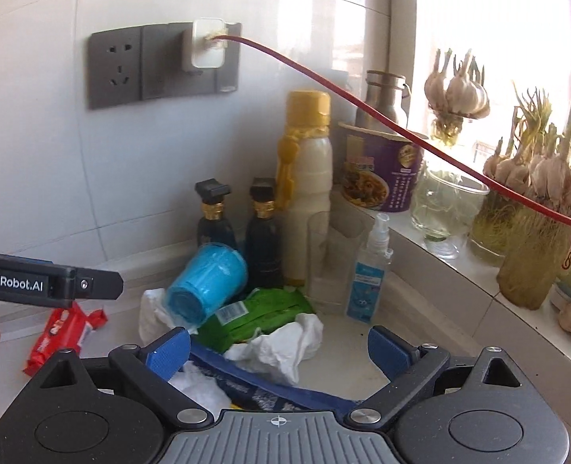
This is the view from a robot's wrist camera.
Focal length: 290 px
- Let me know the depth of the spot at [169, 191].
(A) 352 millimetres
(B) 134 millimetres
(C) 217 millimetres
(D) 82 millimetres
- A
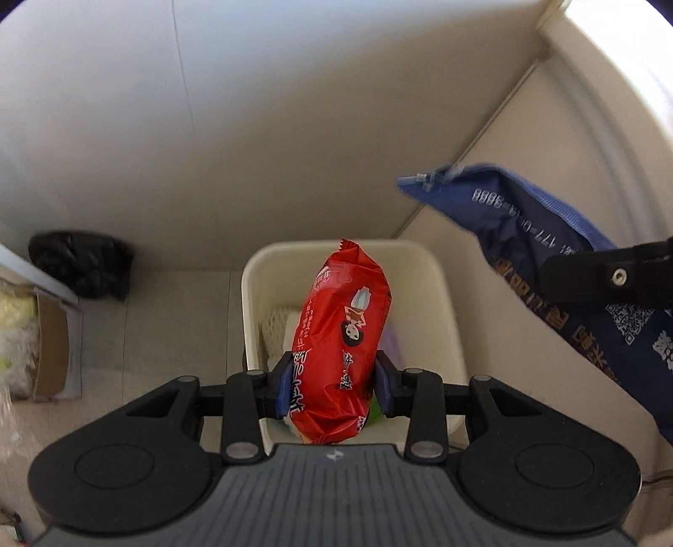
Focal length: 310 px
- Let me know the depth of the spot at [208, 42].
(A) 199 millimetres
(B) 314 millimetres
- A
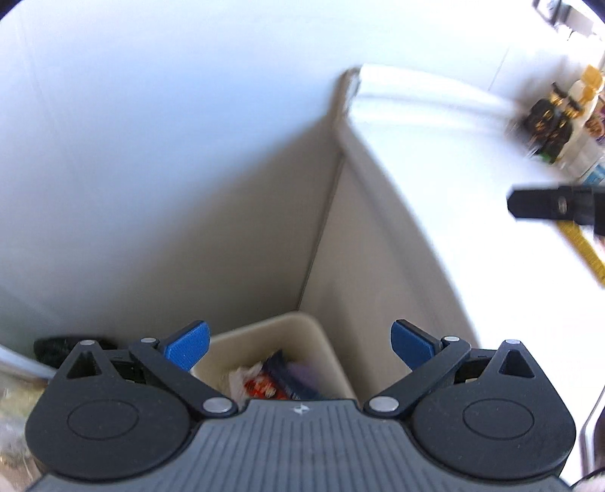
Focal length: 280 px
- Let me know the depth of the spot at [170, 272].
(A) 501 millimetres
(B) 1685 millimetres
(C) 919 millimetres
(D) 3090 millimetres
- A
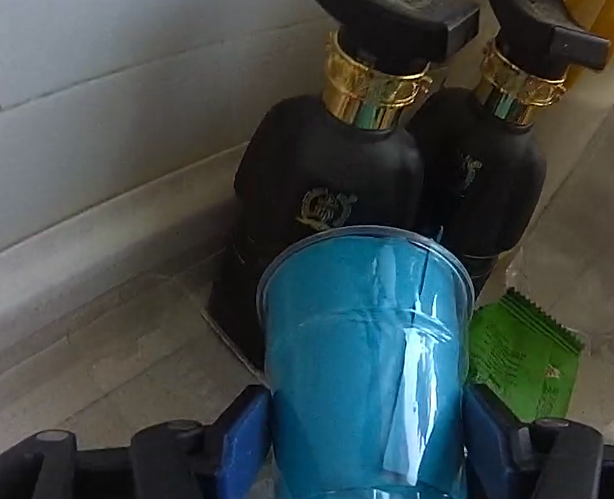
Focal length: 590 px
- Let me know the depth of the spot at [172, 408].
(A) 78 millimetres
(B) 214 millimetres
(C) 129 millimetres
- B
